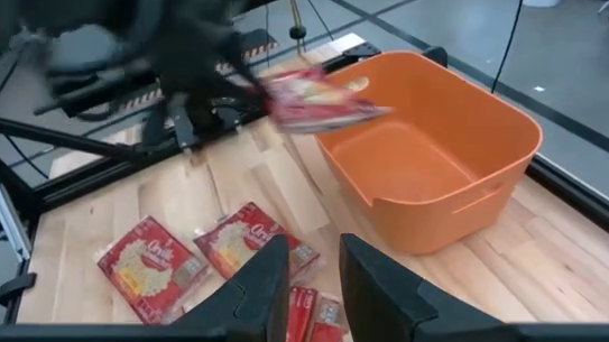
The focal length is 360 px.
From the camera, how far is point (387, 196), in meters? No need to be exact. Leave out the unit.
0.51
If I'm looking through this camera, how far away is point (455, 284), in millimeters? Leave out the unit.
402
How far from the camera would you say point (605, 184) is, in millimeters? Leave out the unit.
1443
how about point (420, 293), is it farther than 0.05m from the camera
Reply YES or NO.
YES
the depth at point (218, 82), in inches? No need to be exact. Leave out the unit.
12
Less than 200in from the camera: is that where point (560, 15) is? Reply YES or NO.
YES
